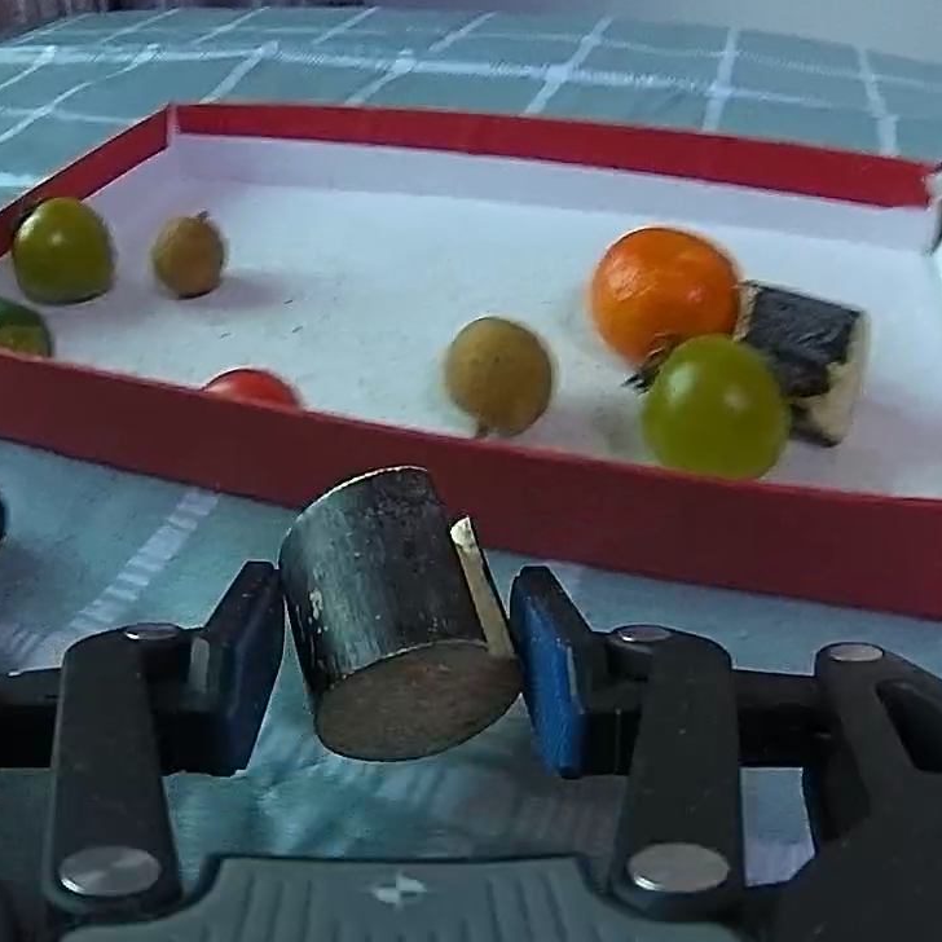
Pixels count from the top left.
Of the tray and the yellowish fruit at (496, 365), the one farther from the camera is the tray.
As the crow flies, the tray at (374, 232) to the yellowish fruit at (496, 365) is 12.5 cm.
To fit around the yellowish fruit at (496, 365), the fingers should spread 2.7 cm.
